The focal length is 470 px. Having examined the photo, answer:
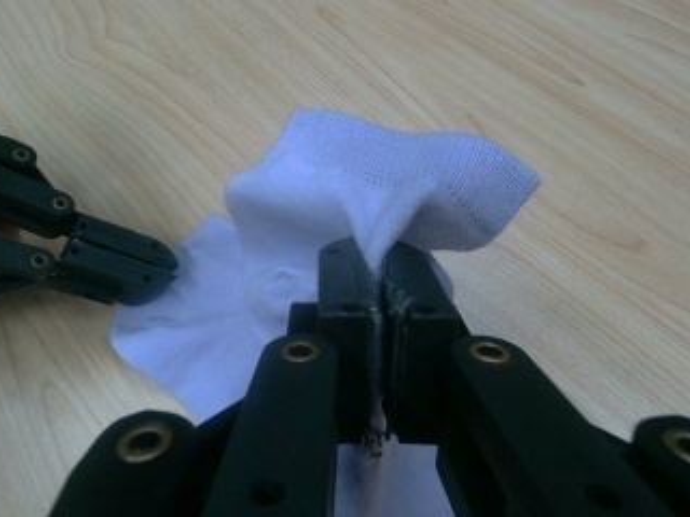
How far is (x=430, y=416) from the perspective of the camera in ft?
0.256

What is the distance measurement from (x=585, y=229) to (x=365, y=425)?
167mm

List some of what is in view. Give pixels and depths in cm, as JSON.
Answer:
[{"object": "sock", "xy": [382, 182], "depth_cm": 10.1}]

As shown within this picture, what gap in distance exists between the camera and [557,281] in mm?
197

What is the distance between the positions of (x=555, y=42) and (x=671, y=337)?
167 mm

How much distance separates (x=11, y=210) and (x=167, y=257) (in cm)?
5.6

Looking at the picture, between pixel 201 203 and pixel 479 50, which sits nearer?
pixel 201 203

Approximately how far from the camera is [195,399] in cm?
17.5

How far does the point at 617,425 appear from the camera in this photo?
0.563ft

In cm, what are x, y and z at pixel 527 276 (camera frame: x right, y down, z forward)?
(7.5, 0.8, 19.8)

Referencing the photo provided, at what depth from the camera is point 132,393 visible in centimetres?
17.9

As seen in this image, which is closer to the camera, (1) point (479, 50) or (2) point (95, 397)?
(2) point (95, 397)

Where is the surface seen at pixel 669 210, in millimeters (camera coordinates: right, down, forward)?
(142, -21, 211)

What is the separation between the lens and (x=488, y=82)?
24.8 centimetres

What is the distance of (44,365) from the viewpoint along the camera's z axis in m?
0.184

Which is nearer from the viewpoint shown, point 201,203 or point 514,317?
point 514,317

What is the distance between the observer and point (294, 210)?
10.5 centimetres

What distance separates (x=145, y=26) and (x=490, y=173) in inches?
10.42
